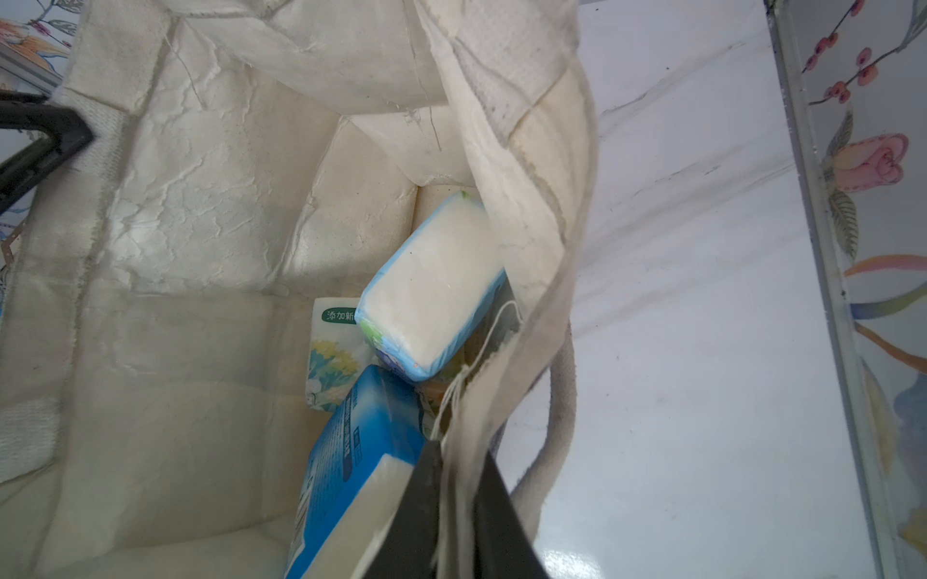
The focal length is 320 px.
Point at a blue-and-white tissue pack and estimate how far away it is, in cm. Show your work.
Pixel: (426, 298)
Opposite edges: (397, 250), (477, 323)
Apparent size = √((477 - 397)² + (323 - 250)²) = 108 px
Physical size ≈ 5.7 cm
Distance = focal length × physical size / apparent size = 320 × 5.7 / 108 = 16.9 cm
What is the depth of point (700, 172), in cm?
34.1
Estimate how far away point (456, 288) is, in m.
0.174
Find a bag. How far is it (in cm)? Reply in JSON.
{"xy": [281, 121], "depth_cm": 19.9}
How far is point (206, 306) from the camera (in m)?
0.213
